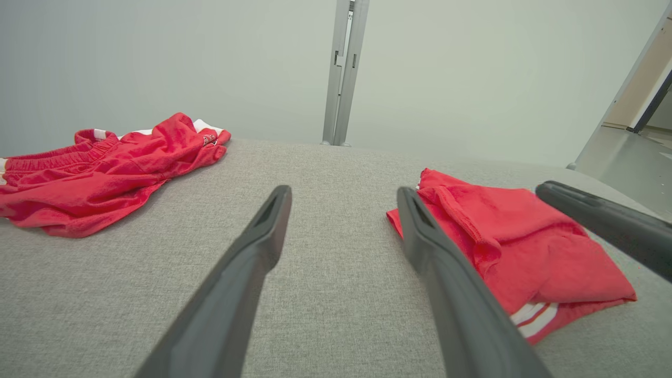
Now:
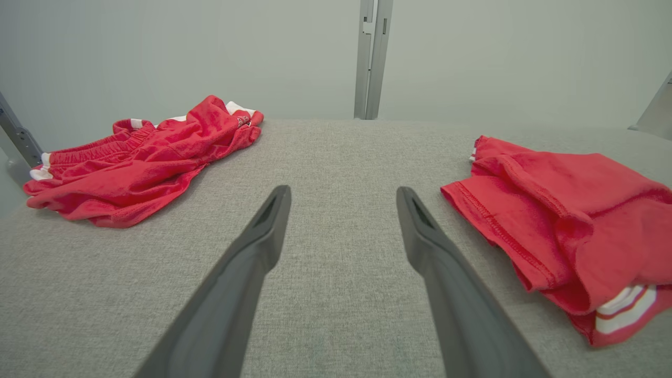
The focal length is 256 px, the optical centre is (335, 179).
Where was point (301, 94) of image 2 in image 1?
[272, 115]
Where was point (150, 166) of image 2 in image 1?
[111, 178]
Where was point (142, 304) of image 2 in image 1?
[90, 313]
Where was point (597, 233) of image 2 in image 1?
[508, 257]
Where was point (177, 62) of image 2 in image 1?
[149, 74]
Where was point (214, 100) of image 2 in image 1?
[182, 117]
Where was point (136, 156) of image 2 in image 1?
[97, 168]
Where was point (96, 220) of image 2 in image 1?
[49, 229]
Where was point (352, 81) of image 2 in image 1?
[322, 107]
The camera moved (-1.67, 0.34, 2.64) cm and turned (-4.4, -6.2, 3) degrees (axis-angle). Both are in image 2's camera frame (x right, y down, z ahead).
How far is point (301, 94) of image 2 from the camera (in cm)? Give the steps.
Match in image 1: (272, 115)
Lens distortion: small
With the camera's turn undone = (272, 115) rotated by (4.4, 6.2, -3) degrees = (296, 98)
Shift in x = 296 - 301 = -5 px, too small to triangulate
Depth by eye ≈ 72.8 cm
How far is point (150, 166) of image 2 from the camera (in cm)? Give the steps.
Match in image 1: (111, 178)
Lens distortion: small
With the camera's turn undone = (111, 178) rotated by (4.4, 6.2, -3) degrees = (155, 169)
Shift in x = 155 - 150 = 5 px, too small to triangulate
Depth by eye ≈ 25.0 cm
